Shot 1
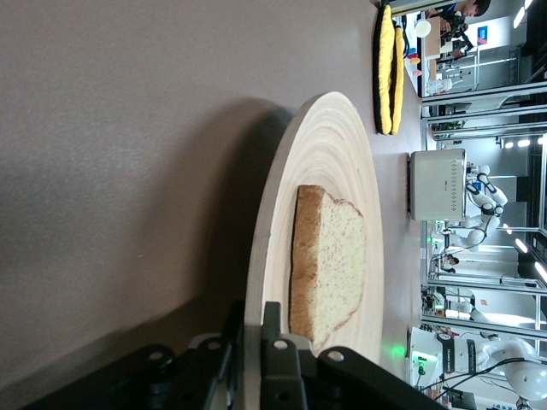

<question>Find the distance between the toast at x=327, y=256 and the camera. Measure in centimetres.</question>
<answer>The toast at x=327, y=256 sits about 24.3 cm away.</answer>
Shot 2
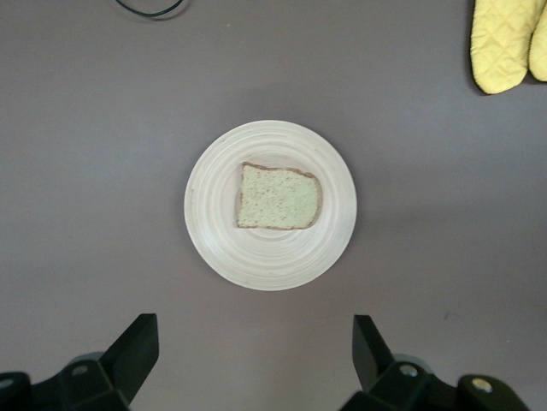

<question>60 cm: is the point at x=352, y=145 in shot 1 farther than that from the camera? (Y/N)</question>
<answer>N</answer>
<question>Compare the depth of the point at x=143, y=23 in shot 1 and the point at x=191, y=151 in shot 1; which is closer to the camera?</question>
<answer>The point at x=143, y=23 in shot 1 is closer to the camera.</answer>
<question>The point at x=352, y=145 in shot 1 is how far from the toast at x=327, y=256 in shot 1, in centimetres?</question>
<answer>roughly 12.0 cm</answer>
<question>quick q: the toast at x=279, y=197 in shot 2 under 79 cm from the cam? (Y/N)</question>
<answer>Y</answer>
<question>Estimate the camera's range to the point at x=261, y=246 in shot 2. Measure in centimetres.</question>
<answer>Depth: 61.9 cm.</answer>
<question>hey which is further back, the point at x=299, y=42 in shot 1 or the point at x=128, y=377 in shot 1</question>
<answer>The point at x=299, y=42 in shot 1 is the more distant one.</answer>
